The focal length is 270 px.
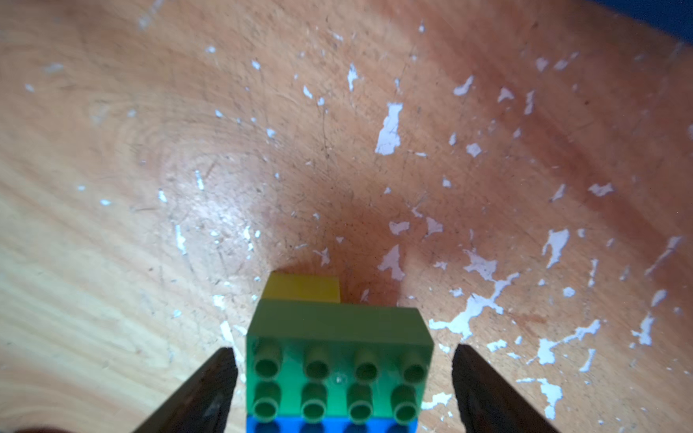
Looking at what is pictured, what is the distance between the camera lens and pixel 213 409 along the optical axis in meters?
0.08

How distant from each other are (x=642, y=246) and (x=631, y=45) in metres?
0.09

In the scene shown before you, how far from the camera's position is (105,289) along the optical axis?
0.12m

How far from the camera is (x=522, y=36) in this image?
0.10 m

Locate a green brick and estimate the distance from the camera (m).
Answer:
[339, 372], 0.090 m

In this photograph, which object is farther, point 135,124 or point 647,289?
point 647,289

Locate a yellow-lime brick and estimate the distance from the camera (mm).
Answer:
(303,287), 114 mm

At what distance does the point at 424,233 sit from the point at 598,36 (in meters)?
0.10

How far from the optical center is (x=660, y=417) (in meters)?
0.17

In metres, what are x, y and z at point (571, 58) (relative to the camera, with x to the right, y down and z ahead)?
(0.091, -0.060, 0.106)

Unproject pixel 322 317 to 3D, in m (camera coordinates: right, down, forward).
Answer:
(-0.009, 0.034, 0.095)

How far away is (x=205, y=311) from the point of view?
0.413 feet

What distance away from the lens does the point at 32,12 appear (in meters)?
0.09

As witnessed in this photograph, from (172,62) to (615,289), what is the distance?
8.92 inches

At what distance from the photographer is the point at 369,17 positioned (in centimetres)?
9.8

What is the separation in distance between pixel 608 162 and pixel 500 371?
11.1 centimetres

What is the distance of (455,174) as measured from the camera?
11.6cm

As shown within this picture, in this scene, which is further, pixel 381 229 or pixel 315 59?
pixel 381 229
